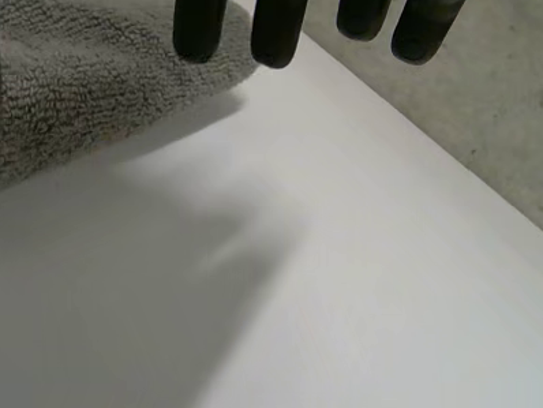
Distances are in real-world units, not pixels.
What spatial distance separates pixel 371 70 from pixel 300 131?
0.26 m

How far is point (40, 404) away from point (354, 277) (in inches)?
8.08

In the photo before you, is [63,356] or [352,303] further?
[352,303]

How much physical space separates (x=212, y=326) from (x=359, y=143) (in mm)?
283

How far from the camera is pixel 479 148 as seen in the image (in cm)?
63.3

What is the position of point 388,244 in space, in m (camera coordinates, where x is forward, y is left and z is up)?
(0.390, -0.080, -0.028)

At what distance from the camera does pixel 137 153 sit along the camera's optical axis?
0.28 metres

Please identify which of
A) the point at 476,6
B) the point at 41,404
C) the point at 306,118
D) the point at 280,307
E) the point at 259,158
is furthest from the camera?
the point at 476,6

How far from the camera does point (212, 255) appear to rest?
0.27m

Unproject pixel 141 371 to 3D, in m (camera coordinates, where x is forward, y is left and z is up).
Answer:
(0.206, 0.051, -0.065)

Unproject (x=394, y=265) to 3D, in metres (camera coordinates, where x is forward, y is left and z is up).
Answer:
(0.378, -0.082, -0.041)

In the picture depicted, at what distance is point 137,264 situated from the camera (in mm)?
236

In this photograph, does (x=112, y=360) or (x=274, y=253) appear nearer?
(x=112, y=360)

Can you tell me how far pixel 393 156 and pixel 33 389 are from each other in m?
0.41

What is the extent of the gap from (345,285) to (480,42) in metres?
0.40

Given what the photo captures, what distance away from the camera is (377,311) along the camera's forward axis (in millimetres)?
326

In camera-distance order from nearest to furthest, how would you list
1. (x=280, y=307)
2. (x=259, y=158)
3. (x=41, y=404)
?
(x=41, y=404) < (x=280, y=307) < (x=259, y=158)

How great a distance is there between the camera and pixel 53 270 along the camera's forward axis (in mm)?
207

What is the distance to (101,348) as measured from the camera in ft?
0.66

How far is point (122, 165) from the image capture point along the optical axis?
0.871 feet

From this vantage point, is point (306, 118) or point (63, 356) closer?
point (63, 356)

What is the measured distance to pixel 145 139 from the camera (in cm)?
28.9

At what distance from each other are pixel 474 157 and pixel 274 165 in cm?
36.0
